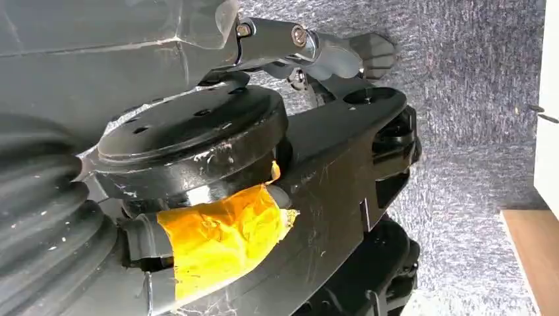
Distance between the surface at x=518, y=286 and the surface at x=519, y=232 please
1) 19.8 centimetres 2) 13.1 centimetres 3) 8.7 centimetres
2
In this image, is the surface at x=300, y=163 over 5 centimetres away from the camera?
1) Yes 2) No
1
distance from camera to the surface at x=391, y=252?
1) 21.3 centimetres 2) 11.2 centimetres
1
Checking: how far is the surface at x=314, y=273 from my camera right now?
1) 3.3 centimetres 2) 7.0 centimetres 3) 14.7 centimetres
3
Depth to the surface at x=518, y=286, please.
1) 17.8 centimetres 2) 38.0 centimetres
2
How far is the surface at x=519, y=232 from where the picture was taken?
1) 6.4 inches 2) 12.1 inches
2
